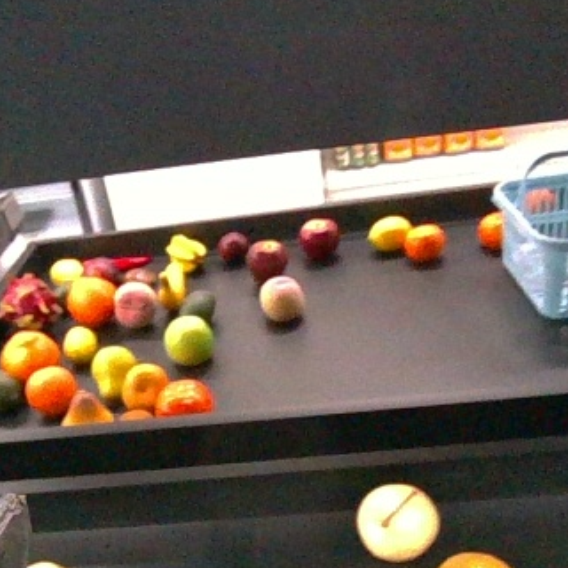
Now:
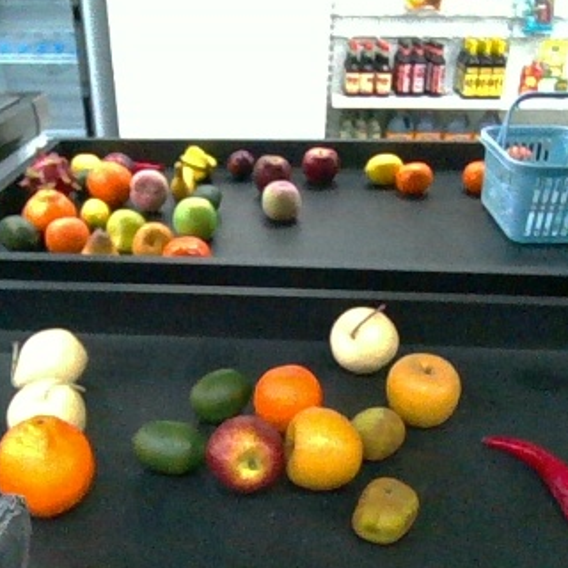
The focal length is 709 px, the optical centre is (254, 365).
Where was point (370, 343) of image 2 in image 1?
[407, 535]
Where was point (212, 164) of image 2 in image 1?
[201, 253]
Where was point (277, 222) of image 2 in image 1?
[281, 325]
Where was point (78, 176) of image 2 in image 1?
[59, 293]
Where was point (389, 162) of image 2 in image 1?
[395, 227]
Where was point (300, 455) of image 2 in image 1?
out of view
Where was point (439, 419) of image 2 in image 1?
out of view
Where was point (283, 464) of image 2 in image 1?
out of view
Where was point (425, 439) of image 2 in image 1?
out of view
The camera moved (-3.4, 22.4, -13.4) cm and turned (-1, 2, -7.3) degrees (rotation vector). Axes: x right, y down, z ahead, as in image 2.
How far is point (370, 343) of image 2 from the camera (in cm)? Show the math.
In image 1: (407, 535)
Lens distortion: small
Corrected for the turn = (407, 535) rotated by (1, -2, 7.3) degrees = (359, 537)
Parallax in y = 537 − 343 = 194 px
Pixels from centre = 537 − 365 = 172 px
Depth = (focal length × move down − pixels from centre × move ahead) ÷ parallax = (709 × 22.4 − 172 × (-13.4)) ÷ 194 = (15881.6 − (-2304.8)) ÷ 194 = 18186.4 ÷ 194 = 93.7 cm
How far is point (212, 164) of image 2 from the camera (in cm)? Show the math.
In image 1: (201, 253)
Lens distortion: small
Corrected for the turn = (201, 253) rotated by (1, -2, 7.3) degrees = (191, 233)
Parallax in y = 233 − 164 = 69 px
Pixels from centre = 233 − 365 = -132 px
Depth = (focal length × move down − pixels from centre × move ahead) ÷ parallax = (709 × 22.4 − (-132) × (-13.4)) ÷ 69 = (15881.6 − 1768.8) ÷ 69 = 14112.8 ÷ 69 = 204.5 cm
